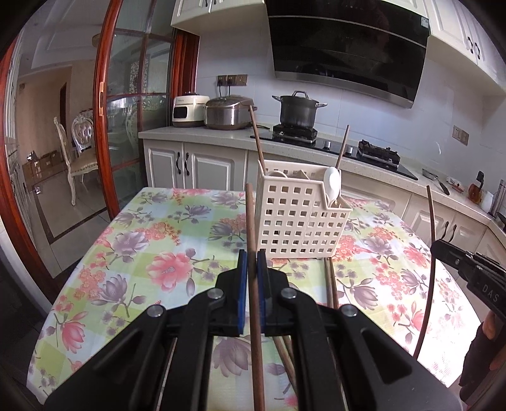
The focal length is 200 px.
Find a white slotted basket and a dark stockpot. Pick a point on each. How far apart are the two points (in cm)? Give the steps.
White slotted basket: at (296, 224), depth ~ 28.6 cm
Dark stockpot: at (297, 110), depth ~ 86.6 cm
Difference in the image plane ~ 53.4 cm
Depth difference = 86.6 - 28.6 = 58.0 cm
Distance = sqrt(difference in the image plane**2 + depth difference**2) = sqrt(53.4**2 + 58.0**2) = 78.8 cm
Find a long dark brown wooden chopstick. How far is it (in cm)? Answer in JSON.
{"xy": [257, 364], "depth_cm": 8.7}
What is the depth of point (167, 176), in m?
1.123
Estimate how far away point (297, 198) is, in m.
0.263
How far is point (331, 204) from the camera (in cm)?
30.4
